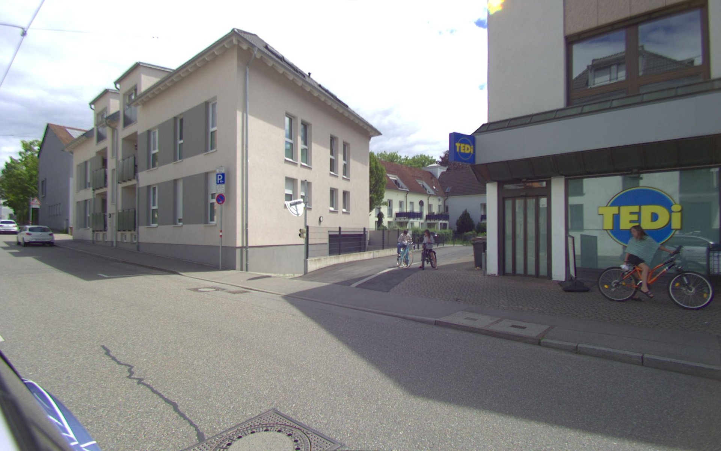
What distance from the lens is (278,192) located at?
53.4 feet

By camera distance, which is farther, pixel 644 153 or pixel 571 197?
pixel 571 197

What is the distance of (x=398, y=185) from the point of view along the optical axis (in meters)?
51.8

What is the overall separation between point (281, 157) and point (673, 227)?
44.3 feet

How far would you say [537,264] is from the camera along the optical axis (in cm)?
966

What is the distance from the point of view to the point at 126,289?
9.55 meters

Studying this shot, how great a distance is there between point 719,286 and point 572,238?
304 cm

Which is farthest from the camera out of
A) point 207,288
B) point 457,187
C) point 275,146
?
point 457,187

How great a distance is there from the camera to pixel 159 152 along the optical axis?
18.9m

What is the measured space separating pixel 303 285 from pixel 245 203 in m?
5.33

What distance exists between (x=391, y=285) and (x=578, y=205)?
4.85 m

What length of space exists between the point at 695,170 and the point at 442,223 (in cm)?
4618

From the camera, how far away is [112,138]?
24316mm

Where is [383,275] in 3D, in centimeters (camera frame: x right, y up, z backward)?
(85, -149, -1129)

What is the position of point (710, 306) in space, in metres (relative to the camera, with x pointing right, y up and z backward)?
(5.91, -1.34, -6.24)

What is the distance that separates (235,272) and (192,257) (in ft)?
13.1

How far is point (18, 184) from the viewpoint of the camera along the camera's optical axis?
5823cm

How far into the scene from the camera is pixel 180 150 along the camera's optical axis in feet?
59.0

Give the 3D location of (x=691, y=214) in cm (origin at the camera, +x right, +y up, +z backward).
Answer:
(686, 19, -764)

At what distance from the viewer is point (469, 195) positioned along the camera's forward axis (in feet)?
181

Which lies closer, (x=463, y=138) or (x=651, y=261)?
(x=651, y=261)

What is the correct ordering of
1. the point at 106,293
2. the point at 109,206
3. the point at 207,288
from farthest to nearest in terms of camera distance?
1. the point at 109,206
2. the point at 207,288
3. the point at 106,293
